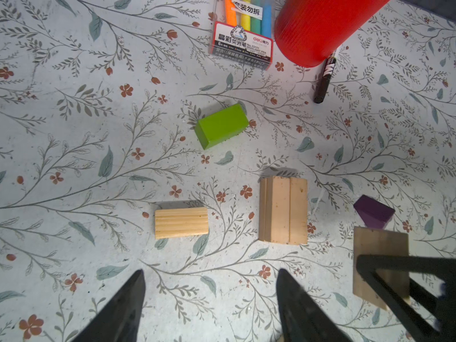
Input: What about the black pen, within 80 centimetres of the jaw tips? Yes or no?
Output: Yes
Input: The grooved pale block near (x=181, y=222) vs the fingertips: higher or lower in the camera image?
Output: Higher
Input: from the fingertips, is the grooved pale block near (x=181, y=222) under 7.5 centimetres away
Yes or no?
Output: No
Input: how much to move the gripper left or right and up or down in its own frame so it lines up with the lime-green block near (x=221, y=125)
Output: 1.7 centimetres right, 2.8 centimetres up
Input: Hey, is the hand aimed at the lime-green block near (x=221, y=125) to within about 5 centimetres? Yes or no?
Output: Yes
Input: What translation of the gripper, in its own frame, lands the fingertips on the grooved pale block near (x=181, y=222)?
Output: 3.1 centimetres left, 5.9 centimetres down, 10.9 centimetres forward
